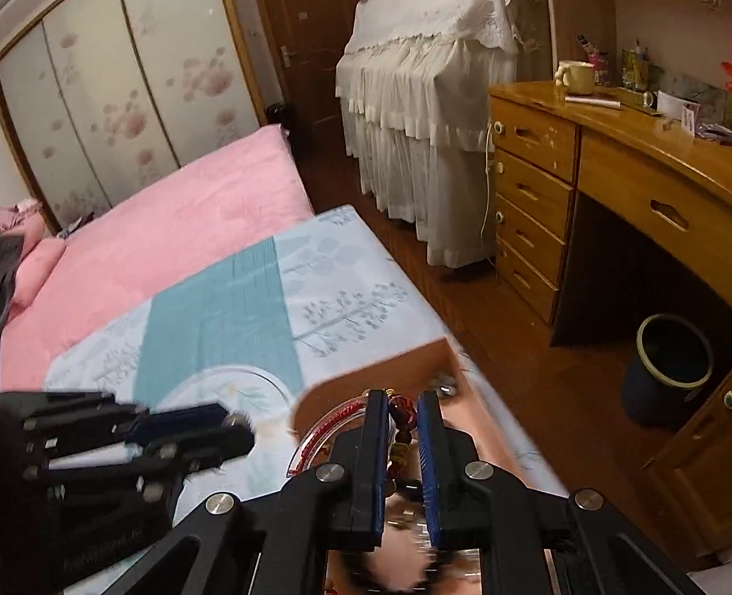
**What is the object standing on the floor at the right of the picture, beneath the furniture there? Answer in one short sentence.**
It is a dark, round waste bin with a lighter rim.

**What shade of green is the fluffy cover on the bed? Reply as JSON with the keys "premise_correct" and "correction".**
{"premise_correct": false, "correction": "The fluffy cover on the bed is pink, not green."}

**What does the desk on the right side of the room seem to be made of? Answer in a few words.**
Varnished wood

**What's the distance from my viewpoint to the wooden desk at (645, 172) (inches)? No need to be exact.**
18

